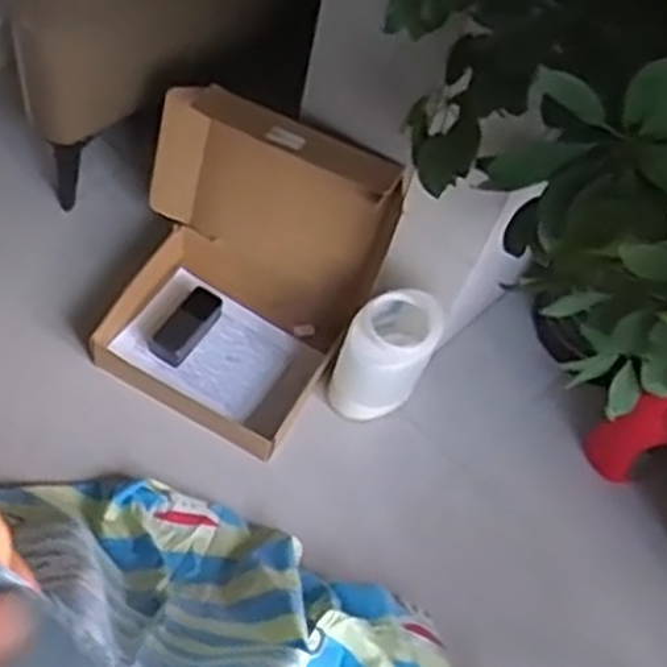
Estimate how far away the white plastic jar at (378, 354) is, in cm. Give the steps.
Opposite edges: (416, 289), (351, 419)
Physical span: about 21.5 cm
Span in the image = sqrt((416 - 351)^2 + (419 - 289)^2) = 145 px
Focal length: about 930 px
Depth = focal length * physical span / span in the image = 930 * 21.5 / 145 = 137.9 cm
